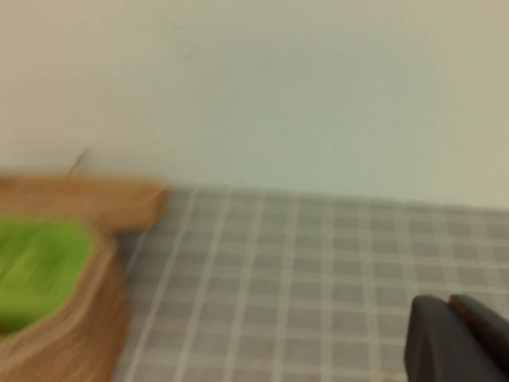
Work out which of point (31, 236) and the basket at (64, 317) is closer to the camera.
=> The basket at (64, 317).
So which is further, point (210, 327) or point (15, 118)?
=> Point (15, 118).
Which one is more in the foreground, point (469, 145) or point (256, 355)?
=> Point (256, 355).
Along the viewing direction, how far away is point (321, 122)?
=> Approximately 67.1 cm.
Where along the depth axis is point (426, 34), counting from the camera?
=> Approximately 58.6 cm.
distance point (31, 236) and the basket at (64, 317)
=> Approximately 13.1 cm.
